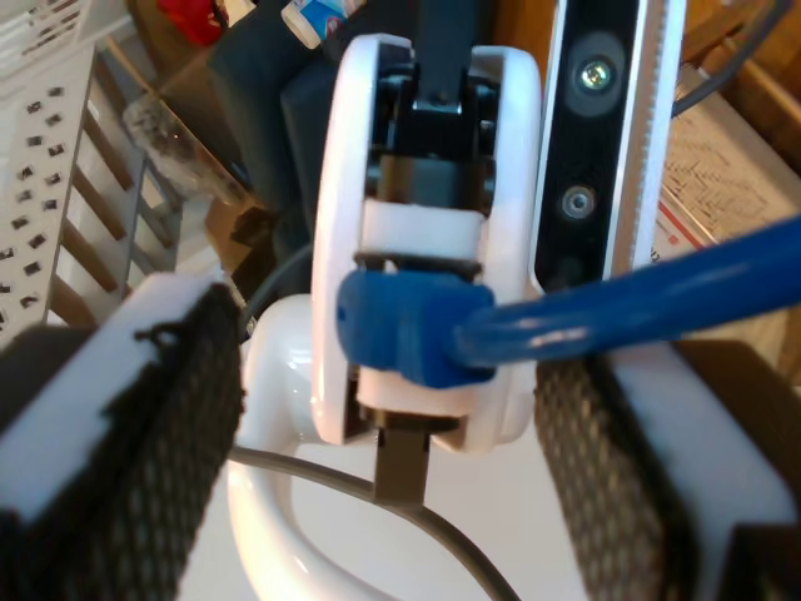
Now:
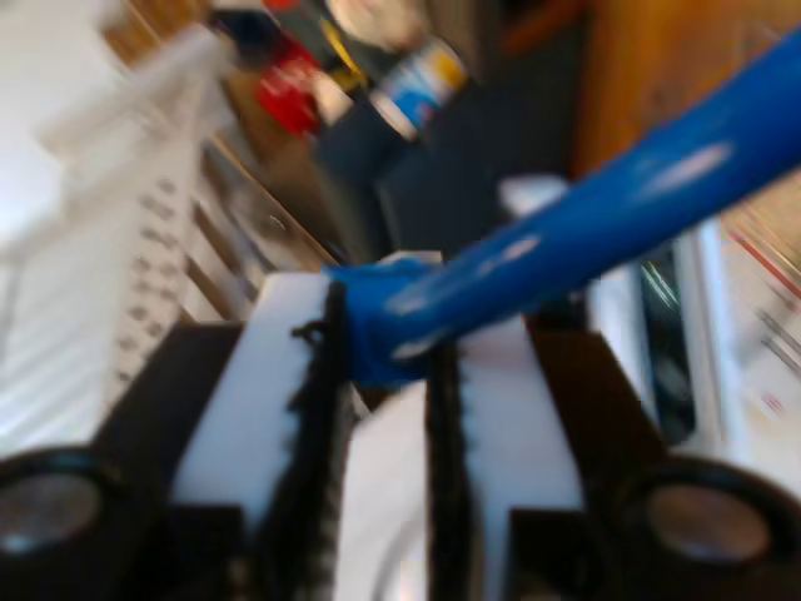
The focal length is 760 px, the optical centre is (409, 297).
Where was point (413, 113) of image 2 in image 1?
[317, 20]
